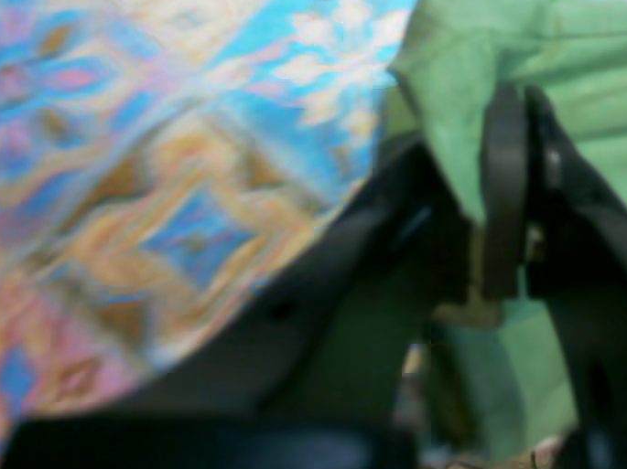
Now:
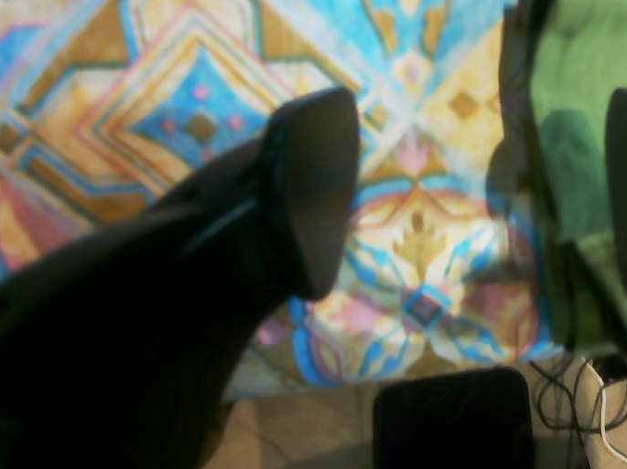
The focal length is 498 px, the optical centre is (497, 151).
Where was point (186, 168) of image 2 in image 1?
[182, 275]
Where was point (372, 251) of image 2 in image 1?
hidden
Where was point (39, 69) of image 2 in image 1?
[76, 200]
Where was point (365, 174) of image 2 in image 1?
hidden
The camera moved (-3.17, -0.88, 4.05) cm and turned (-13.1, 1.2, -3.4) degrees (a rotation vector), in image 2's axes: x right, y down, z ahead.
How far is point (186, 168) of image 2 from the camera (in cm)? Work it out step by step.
In image 1: (182, 275)
Lens distortion: small
With the camera's turn undone = (182, 275) rotated by (13.1, -1.2, 3.4) degrees = (172, 141)
Shift in y = 141 − 168 = -27 px
Pixels from centre = 141 − 151 = -10 px
Depth = (focal length × move down − pixels from centre × move ahead) ÷ shift = (498 × (-0.88) − (-10) × 4.05) ÷ (-27) = (-438.24 − (-40.5)) ÷ (-27) = -397.74 ÷ (-27) = 14.7 cm
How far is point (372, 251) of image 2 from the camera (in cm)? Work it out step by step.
In image 1: hidden, so can't triangulate
Estimated depth ≈ 15.4 cm
